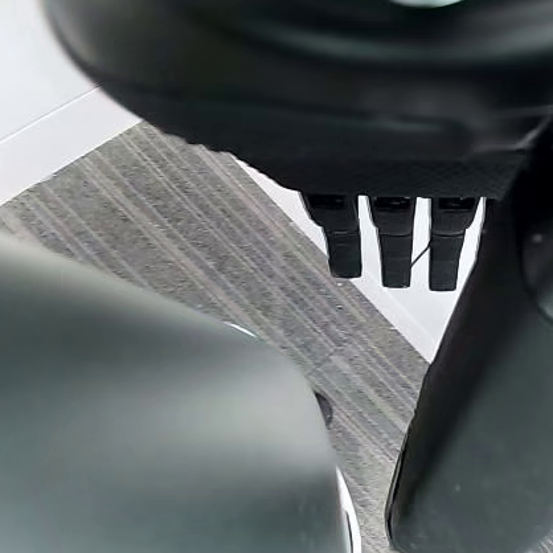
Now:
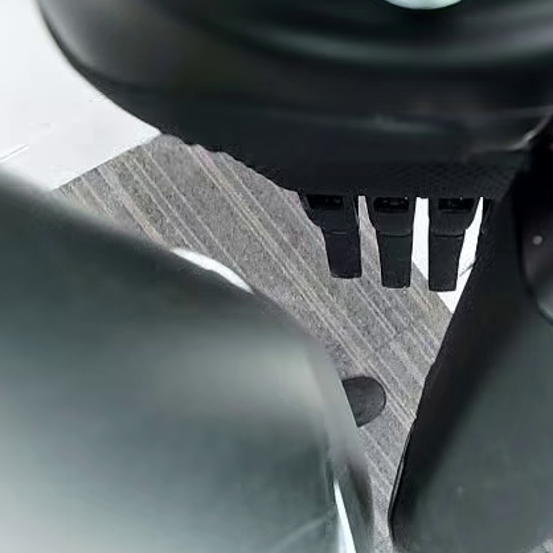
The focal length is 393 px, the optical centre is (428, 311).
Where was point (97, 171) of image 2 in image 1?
[1, 212]
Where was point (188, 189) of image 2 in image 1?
[103, 222]
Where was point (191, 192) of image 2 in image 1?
[106, 225]
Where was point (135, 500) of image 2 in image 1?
out of view
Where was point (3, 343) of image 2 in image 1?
out of view
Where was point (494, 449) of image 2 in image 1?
on the gripper
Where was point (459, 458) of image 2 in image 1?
on the gripper
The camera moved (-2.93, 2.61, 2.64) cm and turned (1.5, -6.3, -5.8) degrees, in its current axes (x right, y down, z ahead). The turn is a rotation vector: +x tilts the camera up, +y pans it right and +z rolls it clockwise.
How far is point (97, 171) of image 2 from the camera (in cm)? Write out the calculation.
Match in image 1: (1, 212)
Lens distortion: too large to triangulate
Depth ~ 55.8 cm
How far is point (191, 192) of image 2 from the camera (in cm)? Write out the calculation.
Match in image 1: (106, 225)
Lens distortion: small
With the camera's turn undone = (106, 225) rotated by (-1.5, 6.3, 5.8) degrees = (183, 214)
Disparity in y = 214 - 192 = 22 px
Pixels from centre = 214 - 311 = -97 px
Depth = (focal length * move down - pixels from centre * move ahead) / disparity = (393 * 2.61 - (-97) * 2.64) / 22 = (1025.73 - (-256.08)) / 22 = 1281.81 / 22 = 58.3 cm
